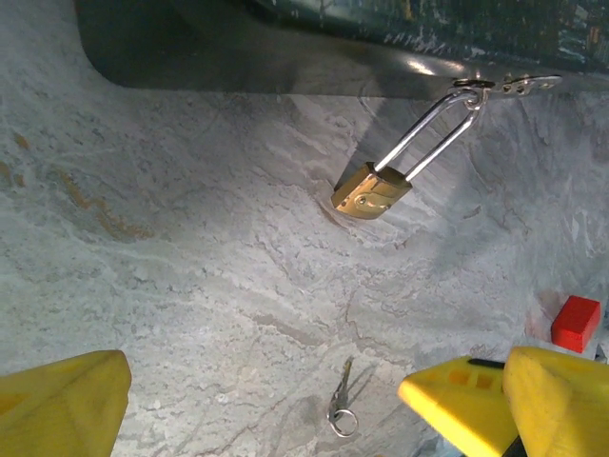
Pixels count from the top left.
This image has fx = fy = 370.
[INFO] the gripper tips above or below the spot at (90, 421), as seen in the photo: Above.
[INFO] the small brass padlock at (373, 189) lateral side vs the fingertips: Right.
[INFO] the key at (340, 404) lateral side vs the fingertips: Right.
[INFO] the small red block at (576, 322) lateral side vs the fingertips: Right.
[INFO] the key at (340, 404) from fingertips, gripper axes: 1.5 cm right, then 10.6 cm down, then 7.7 cm forward.
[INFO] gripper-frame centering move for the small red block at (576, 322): 29.4 cm right, then 20.0 cm down.
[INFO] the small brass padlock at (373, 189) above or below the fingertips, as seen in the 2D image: Above.
